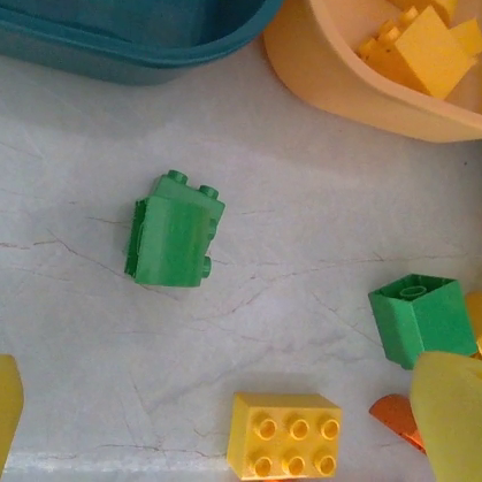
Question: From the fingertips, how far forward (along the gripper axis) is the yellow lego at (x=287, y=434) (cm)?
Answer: The yellow lego at (x=287, y=434): 6.8cm.

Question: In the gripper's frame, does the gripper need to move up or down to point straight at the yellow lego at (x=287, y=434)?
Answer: It's down.

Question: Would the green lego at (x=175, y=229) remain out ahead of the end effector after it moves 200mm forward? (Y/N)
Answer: N

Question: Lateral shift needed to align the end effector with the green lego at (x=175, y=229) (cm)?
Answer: For the green lego at (x=175, y=229): 1.4cm left.

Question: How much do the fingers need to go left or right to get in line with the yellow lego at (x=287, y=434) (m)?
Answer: My estimate is 0.033m right.

